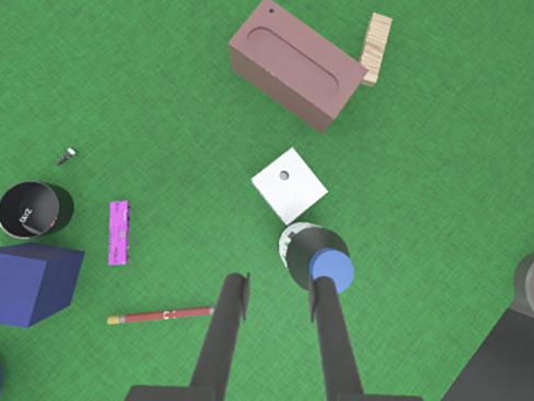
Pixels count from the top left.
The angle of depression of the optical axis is 87 deg.
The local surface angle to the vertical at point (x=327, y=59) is 90 deg.
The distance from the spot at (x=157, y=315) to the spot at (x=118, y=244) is 4in.
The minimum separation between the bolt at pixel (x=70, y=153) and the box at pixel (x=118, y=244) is 3in.
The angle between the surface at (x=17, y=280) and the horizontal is 0 deg.
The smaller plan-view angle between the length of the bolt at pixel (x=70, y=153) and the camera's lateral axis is 45 deg.
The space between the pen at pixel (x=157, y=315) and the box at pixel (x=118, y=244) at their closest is 2in.
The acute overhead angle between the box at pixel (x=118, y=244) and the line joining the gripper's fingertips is 86 deg.
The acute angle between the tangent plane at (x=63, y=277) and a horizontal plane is 90 deg.
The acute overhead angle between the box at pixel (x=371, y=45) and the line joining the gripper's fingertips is 76 deg.
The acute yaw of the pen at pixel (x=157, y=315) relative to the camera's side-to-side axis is 4 deg.
